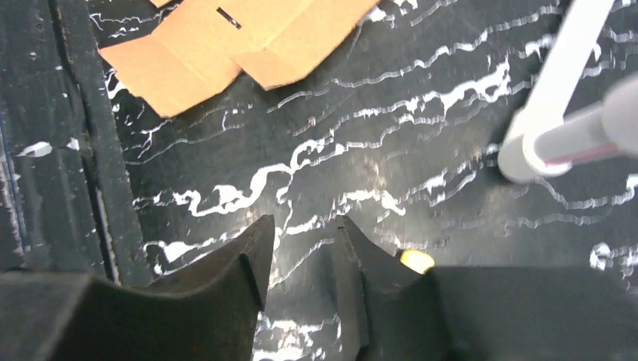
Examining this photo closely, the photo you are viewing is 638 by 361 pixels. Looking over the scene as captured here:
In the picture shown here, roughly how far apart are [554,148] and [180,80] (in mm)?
272

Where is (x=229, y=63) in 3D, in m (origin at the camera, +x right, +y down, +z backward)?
(-0.076, -0.102, -0.276)

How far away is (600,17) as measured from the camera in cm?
23.5

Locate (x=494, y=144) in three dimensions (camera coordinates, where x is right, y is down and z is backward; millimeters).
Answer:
(138, -31, -256)

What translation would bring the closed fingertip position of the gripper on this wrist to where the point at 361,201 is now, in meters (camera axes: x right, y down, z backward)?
(0.041, -0.004, -0.108)

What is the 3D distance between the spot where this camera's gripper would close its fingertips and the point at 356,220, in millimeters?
113

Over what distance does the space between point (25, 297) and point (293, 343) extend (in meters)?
0.242

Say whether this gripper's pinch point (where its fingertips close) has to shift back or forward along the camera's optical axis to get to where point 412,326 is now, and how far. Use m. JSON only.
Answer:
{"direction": "back", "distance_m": 0.104}

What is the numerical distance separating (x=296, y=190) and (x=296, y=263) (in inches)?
2.25

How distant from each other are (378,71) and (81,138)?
26.3cm

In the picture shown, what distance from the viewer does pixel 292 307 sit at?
0.821 feet

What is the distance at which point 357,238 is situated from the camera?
11.0 centimetres

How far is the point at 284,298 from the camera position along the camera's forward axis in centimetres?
25.1

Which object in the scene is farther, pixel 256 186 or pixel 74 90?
pixel 74 90

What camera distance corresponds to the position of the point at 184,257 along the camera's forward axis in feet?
0.855

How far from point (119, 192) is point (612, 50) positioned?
1.382 ft

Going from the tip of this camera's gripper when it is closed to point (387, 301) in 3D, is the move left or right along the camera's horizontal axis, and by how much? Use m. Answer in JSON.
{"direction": "right", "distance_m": 0.018}

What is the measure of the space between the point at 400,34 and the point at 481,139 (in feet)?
0.359

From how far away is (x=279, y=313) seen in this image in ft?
0.821

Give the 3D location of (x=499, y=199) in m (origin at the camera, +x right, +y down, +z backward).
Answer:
(0.139, 0.012, -0.250)

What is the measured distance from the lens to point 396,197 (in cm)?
25.6

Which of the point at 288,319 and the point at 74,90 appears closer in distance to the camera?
the point at 288,319

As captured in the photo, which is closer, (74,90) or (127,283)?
(127,283)

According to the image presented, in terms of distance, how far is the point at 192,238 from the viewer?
0.860 ft

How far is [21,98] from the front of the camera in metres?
0.290
